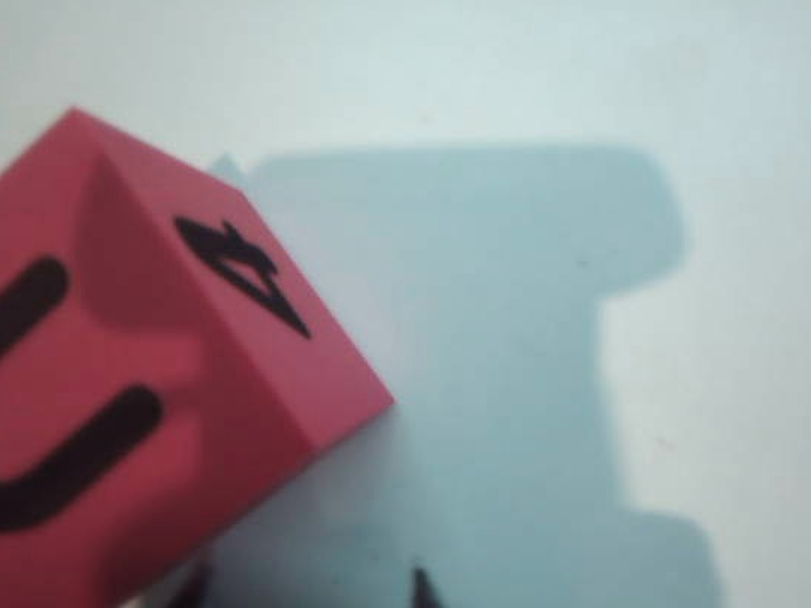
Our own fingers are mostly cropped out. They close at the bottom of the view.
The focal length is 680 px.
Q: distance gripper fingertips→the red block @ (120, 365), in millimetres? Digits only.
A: 41
